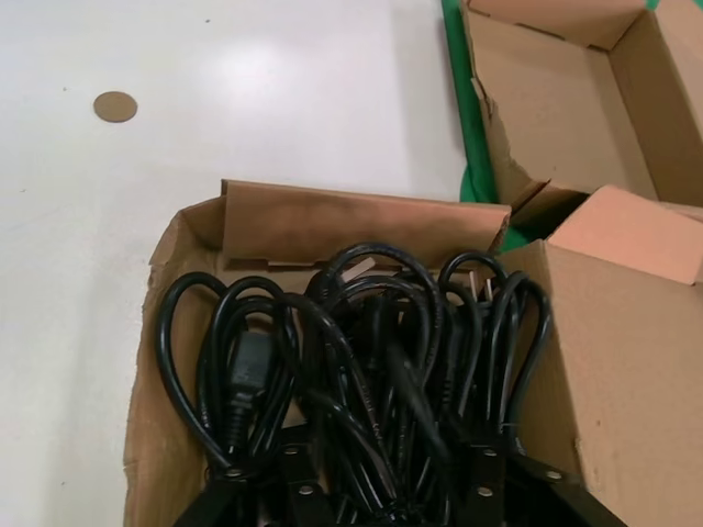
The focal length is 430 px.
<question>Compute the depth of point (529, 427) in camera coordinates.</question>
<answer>~0.255 meters</answer>
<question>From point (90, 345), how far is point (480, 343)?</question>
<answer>~0.209 meters</answer>
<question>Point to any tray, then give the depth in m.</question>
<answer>(352, 220), 0.249 meters</answer>
